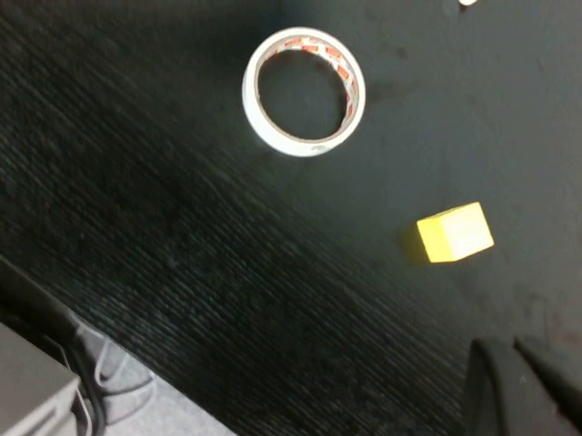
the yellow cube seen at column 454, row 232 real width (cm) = 5.1
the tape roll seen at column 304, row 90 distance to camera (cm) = 43.2
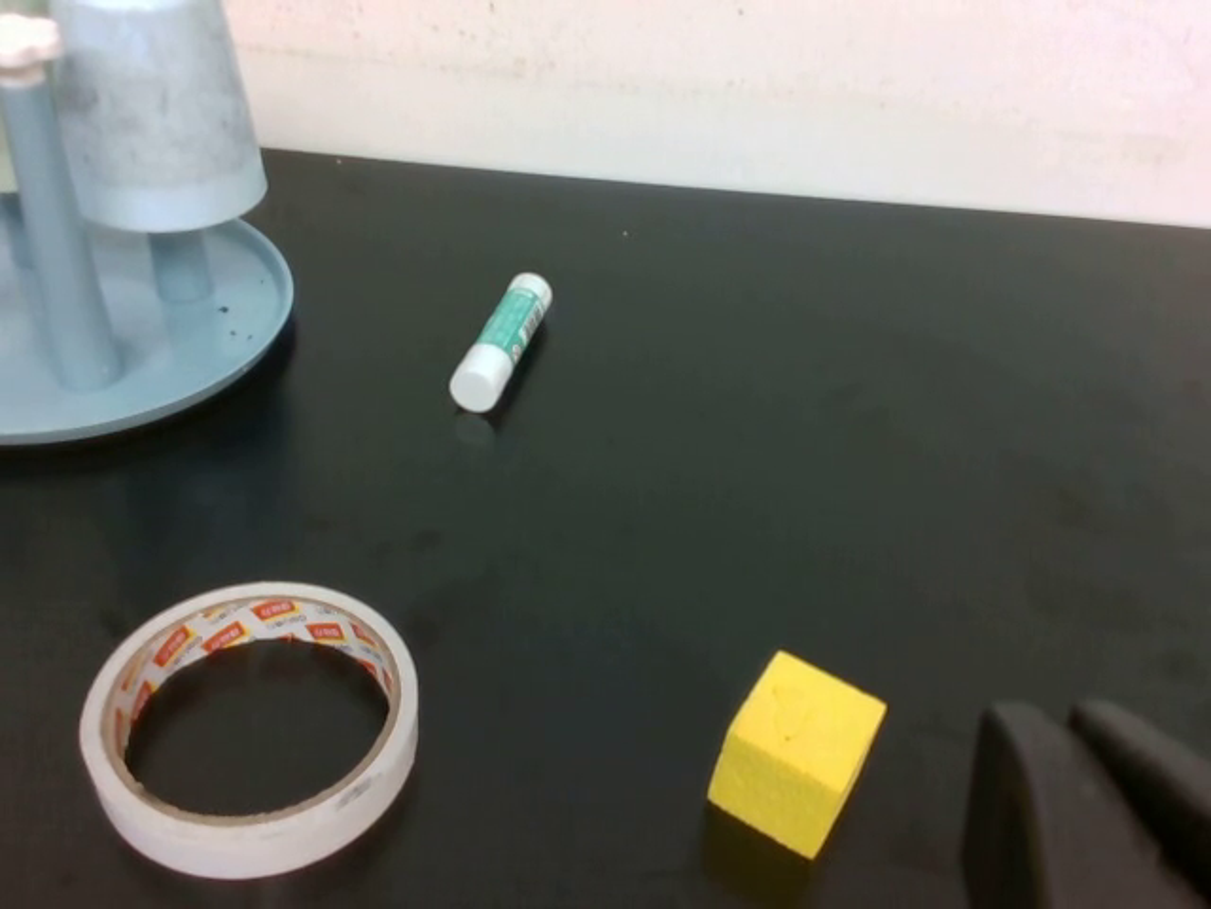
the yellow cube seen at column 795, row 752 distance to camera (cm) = 31.7
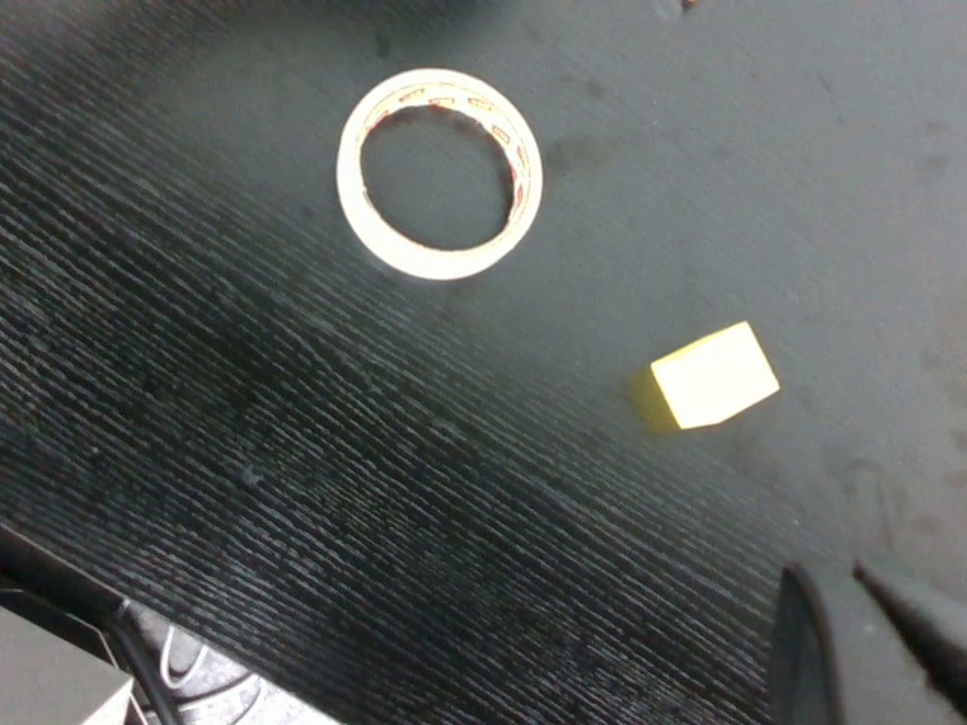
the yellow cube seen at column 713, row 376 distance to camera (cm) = 42.0
